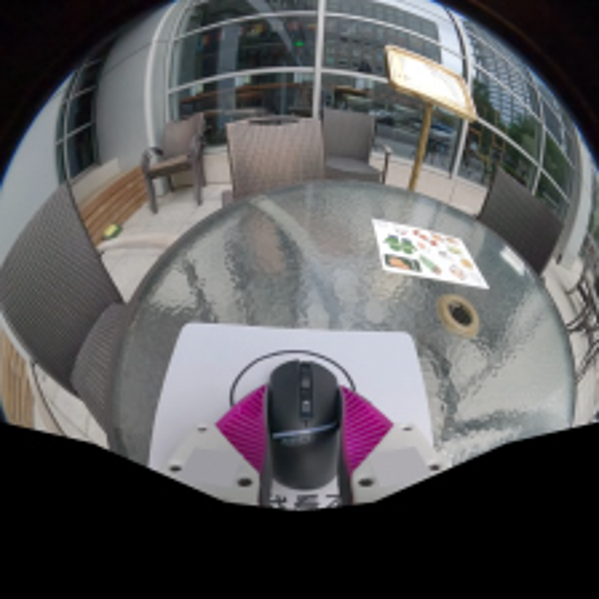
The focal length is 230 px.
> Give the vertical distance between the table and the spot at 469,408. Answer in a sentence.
The spot at 469,408 is 0.0 inches above the table.
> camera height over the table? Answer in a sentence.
The camera is 8.4 inches above the table.
